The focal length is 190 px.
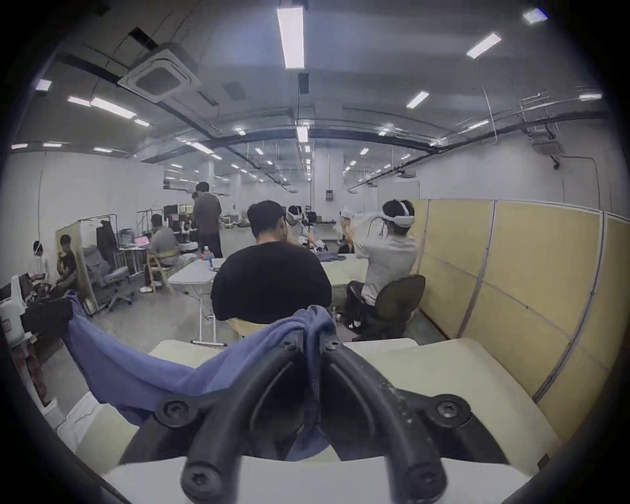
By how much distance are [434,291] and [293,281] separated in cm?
177.2

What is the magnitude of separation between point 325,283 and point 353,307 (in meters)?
0.804

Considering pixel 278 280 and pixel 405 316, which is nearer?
pixel 278 280

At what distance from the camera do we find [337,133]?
200.89 inches

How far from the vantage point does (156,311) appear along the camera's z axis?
1.875m

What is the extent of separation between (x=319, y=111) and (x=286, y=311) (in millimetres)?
6650

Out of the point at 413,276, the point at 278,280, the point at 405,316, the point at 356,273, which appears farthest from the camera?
the point at 356,273

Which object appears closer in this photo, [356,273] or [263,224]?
[263,224]

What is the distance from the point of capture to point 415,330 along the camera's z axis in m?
1.743

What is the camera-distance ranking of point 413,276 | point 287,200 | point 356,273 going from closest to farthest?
point 413,276 → point 356,273 → point 287,200

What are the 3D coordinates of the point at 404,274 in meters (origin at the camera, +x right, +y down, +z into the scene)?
(0.635, 0.153, 1.219)

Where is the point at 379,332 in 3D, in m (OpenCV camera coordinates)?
(0.530, 0.663, 1.397)

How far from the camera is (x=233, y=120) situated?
502.7 cm

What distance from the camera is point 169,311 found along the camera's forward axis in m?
1.935

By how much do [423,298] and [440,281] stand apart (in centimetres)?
40.5

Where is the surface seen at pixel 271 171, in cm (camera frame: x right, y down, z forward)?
(-161.1, -300.5, 641.0)

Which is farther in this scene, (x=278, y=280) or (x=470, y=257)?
(x=470, y=257)

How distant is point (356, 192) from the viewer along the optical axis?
6.265 metres

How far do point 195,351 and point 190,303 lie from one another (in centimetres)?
179.0

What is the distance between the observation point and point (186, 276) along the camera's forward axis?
1.337m

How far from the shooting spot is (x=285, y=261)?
830mm

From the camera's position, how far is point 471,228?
1281mm

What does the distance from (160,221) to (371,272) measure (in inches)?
127.07
